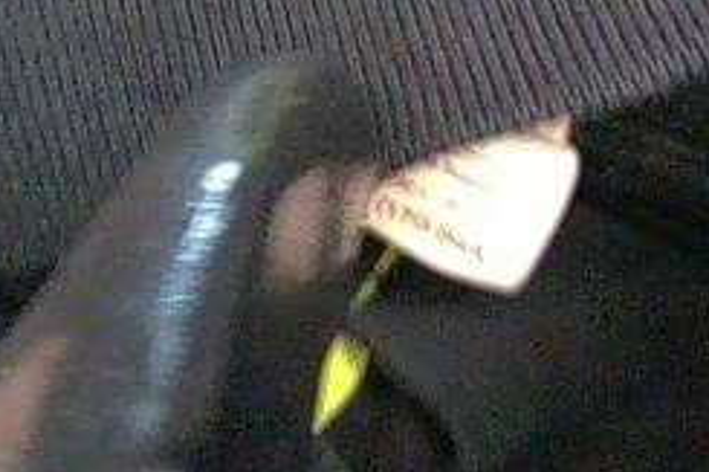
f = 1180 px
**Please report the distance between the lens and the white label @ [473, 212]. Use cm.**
10.8 cm.

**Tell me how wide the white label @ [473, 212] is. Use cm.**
1.3 cm.

